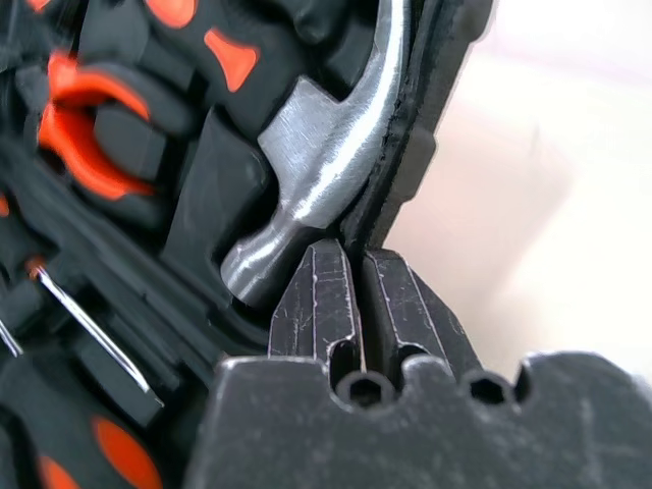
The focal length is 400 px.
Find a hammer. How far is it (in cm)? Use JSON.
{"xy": [326, 173], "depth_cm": 8.6}
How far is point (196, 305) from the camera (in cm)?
10.3
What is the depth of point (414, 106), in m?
0.077
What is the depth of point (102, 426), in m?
0.096
